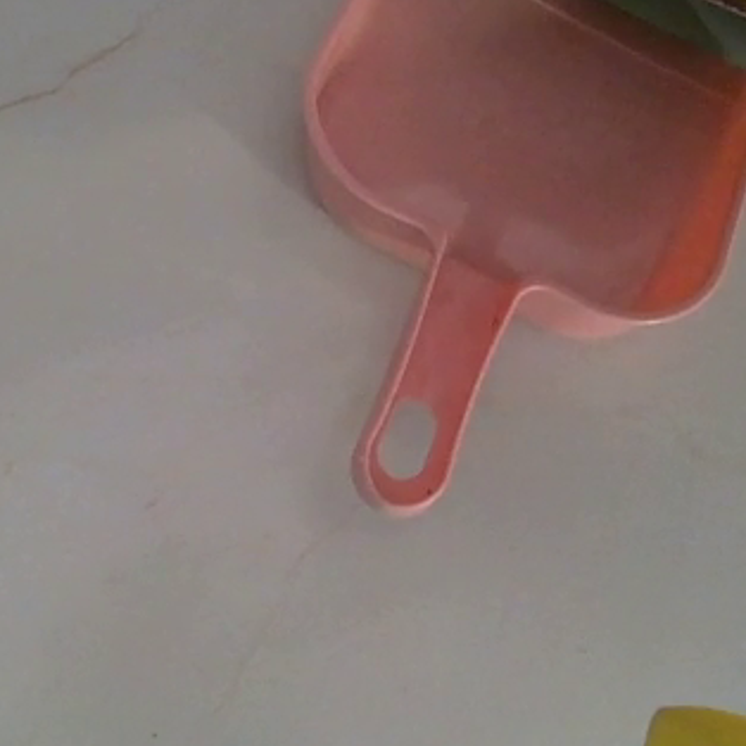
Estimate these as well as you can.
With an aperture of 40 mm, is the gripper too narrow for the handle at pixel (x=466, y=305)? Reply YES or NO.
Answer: NO.
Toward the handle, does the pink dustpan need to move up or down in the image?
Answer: down
